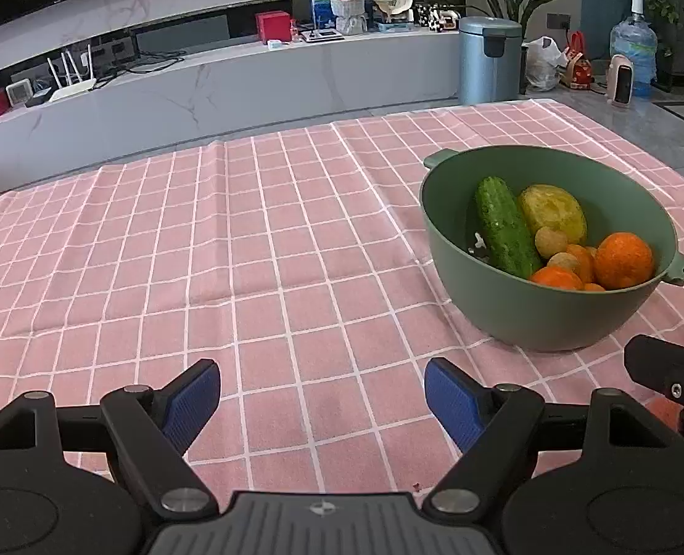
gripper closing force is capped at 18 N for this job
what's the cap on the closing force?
18 N
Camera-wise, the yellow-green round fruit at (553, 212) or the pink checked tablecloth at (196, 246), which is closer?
yellow-green round fruit
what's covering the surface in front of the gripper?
it's covered by a pink cloth with a white grid pattern.
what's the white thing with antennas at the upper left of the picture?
a wi-fi router
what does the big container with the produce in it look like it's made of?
it looks like it's made of plastic.
